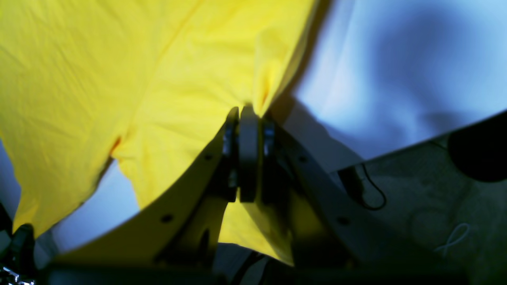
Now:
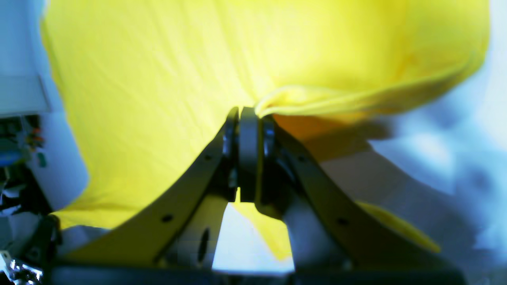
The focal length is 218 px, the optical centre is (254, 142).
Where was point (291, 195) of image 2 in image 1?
on the gripper
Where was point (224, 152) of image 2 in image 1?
on the gripper
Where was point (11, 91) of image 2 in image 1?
out of view
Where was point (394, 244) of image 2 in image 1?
on the gripper
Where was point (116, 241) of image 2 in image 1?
on the gripper
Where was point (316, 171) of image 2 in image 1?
on the gripper
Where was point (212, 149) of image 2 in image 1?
on the gripper
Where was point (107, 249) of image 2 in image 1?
on the gripper
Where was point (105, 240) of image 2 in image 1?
on the gripper
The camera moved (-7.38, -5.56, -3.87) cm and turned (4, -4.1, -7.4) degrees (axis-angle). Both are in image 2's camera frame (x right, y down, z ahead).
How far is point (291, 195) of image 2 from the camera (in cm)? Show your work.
Match in image 1: it moves with the camera, so can't triangulate
Depth ≈ 8.0 cm
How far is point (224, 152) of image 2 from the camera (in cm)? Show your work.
Match in image 1: it moves with the camera, so can't triangulate
Depth ≈ 8.6 cm
